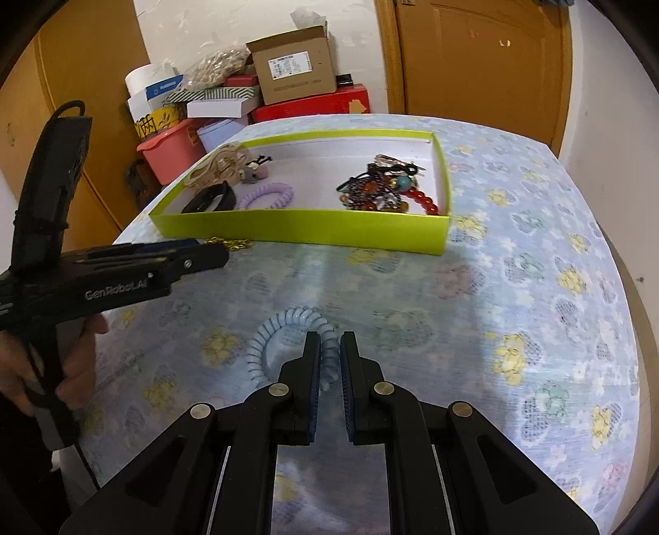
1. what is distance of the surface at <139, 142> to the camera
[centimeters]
The surface at <139, 142> sits about 65.3 centimeters away.
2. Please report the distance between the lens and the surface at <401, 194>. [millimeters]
It's 200 millimeters away.
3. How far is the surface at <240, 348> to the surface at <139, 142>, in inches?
My estimate is 39.3 inches.
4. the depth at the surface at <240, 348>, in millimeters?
The surface at <240, 348> sits about 139 millimeters away.
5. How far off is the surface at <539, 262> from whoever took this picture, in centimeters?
Maybe 13.7 centimeters.
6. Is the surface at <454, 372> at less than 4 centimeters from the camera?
nope
